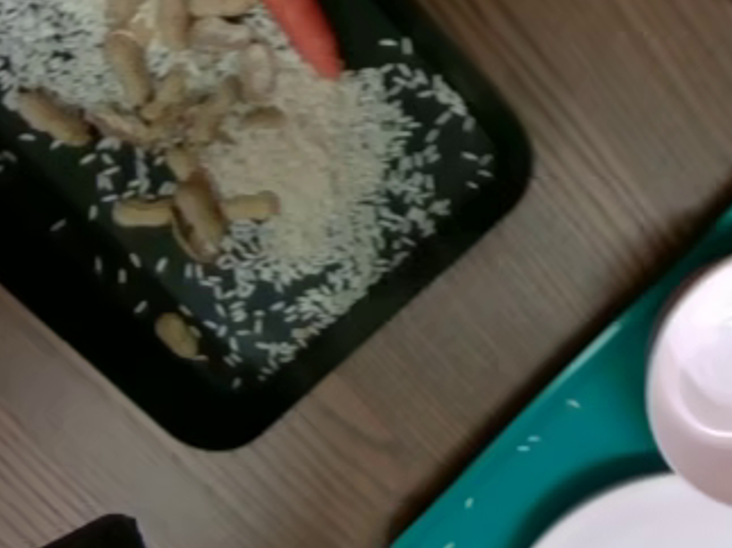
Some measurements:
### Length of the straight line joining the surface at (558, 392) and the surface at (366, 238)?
11.2 cm

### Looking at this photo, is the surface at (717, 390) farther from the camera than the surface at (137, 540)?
yep

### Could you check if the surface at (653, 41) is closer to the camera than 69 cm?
yep

